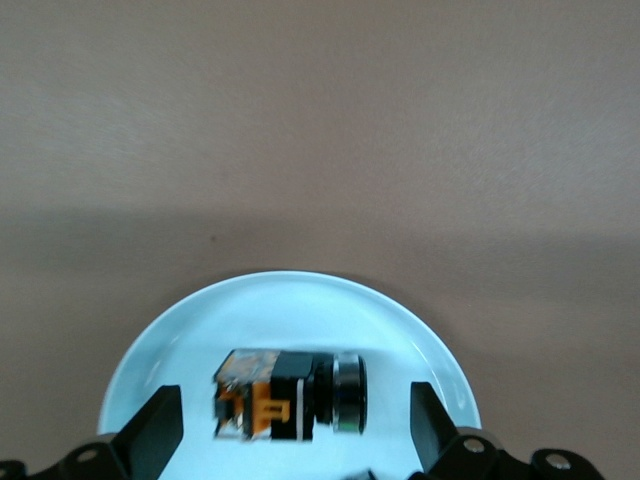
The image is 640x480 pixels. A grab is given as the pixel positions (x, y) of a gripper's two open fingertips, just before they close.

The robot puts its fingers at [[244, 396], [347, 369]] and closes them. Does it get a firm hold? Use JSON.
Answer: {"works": false, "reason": "too_narrow"}

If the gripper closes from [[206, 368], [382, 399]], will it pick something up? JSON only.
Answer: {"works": true}

